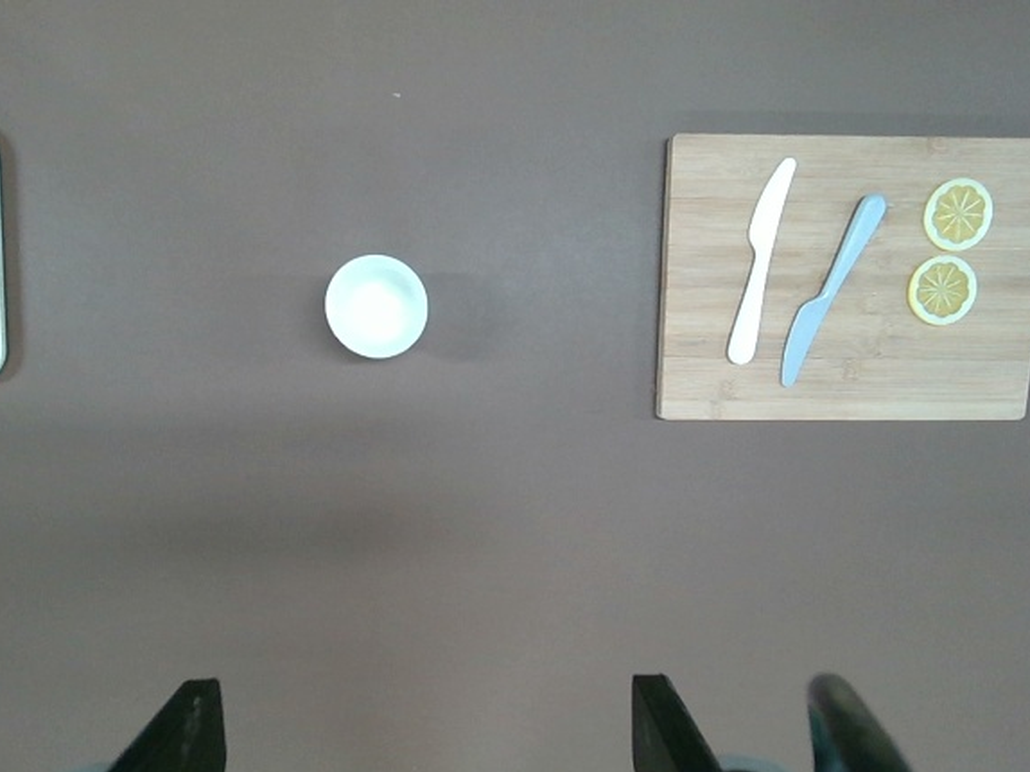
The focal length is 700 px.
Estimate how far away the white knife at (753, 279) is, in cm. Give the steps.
True size ≈ 17.0 cm
Endpoints: (735, 363), (780, 162)
Apparent size = √((780 − 735)² + (363 − 162)²) = 206 px
Depth = focal length × true size / apparent size = 700 × 17.0 / 206 = 57.8 cm
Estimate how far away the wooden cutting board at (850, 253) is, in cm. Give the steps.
True size ≈ 23.7 cm
Endpoints: (848, 419), (852, 137)
Apparent size = √((852 − 848)² + (419 − 137)²) = 282 px
Depth = focal length × true size / apparent size = 700 × 23.7 / 282 = 58.8 cm
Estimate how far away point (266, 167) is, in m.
0.579
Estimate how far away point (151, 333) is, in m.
0.598
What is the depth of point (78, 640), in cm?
63.6
